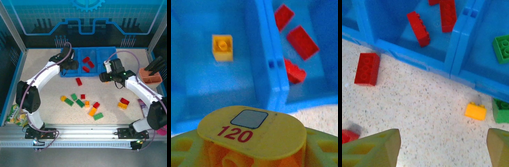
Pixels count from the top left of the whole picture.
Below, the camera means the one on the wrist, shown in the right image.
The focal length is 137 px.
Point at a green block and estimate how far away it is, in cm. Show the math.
Pixel: (505, 110)
Edge pixels: (505, 102), (505, 123)
Size in the image = 123 - 102 = 21 px
Actual size ≈ 3.4 cm
Distance = focal length × actual size / size in the image = 137 × 3.4 / 21 = 22.2 cm
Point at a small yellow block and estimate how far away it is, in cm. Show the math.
Pixel: (475, 111)
Edge pixels: (466, 108), (486, 114)
Size in the image = √((486 - 466)² + (114 - 108)²) = 21 px
Actual size ≈ 3.2 cm
Distance = focal length × actual size / size in the image = 137 × 3.2 / 21 = 20.9 cm
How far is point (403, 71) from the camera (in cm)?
27.7
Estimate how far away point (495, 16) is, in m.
0.290
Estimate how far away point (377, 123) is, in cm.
25.4
